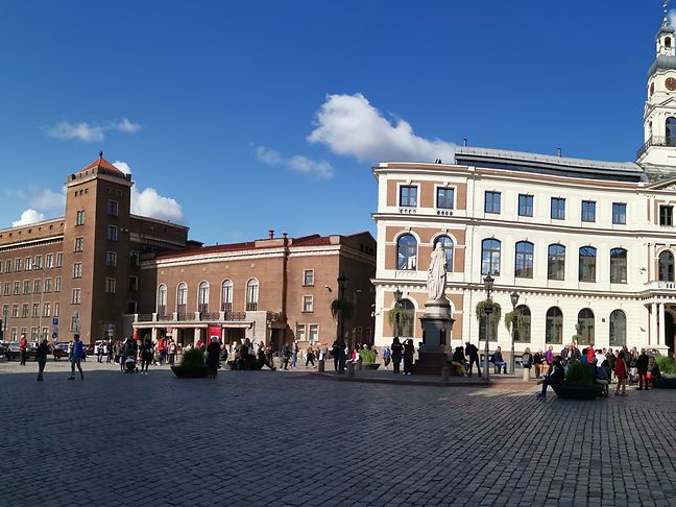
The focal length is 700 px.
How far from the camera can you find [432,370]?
99.5 feet

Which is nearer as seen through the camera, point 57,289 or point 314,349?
point 314,349

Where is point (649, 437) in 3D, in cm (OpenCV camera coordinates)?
(560, 331, 1234)

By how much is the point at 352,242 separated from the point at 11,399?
4645 centimetres

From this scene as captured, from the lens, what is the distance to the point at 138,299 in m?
77.2

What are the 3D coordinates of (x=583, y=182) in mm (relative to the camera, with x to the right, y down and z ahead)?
(20327, -5906, 56994)

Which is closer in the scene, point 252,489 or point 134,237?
point 252,489

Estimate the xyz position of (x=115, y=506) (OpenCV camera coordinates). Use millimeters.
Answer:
(-2253, 2564, 7160)

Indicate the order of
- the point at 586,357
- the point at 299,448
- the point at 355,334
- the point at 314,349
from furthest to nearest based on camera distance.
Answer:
1. the point at 355,334
2. the point at 314,349
3. the point at 586,357
4. the point at 299,448

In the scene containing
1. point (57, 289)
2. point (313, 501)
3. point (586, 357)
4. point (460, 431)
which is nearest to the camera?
point (313, 501)

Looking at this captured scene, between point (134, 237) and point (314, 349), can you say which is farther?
point (134, 237)

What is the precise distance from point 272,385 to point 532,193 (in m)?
39.1

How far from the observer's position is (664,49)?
66.4 meters

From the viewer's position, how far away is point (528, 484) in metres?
8.33

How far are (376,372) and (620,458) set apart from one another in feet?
69.6

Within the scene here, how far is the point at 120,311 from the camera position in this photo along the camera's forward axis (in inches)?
2957

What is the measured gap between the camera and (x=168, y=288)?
2905 inches

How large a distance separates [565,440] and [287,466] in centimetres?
533

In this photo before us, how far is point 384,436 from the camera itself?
12.0 m

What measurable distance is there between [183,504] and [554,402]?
1440 cm

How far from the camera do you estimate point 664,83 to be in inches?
2564

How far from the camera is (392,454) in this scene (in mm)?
10281

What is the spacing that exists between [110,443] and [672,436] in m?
9.77
